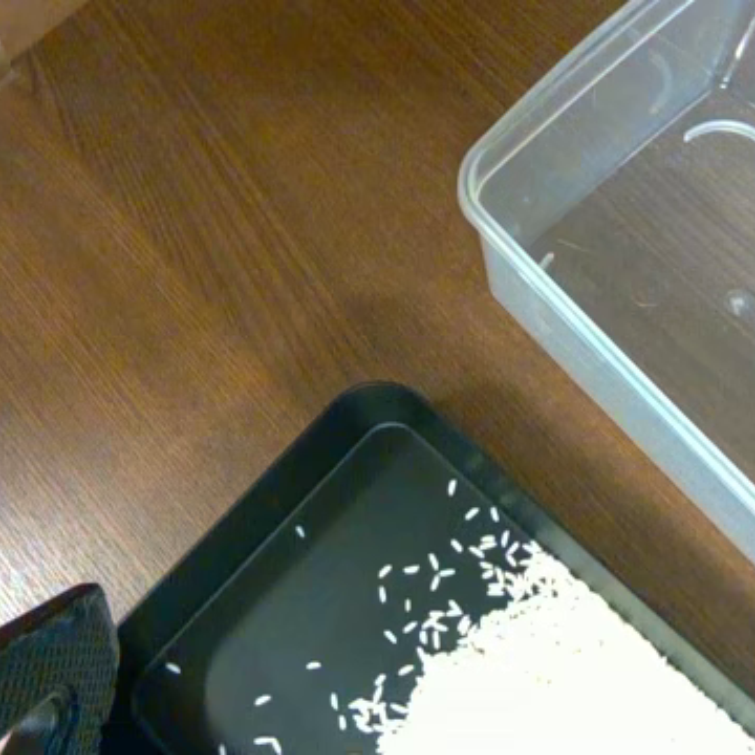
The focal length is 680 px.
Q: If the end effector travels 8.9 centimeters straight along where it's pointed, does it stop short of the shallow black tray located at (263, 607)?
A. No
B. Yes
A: B. Yes
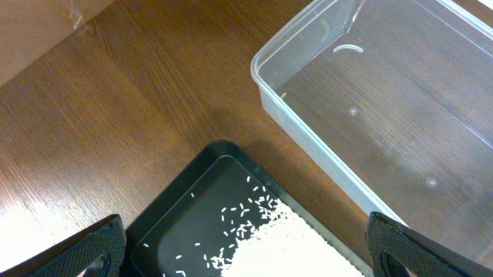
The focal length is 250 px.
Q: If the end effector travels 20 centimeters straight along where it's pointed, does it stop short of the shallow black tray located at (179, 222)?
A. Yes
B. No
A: B. No
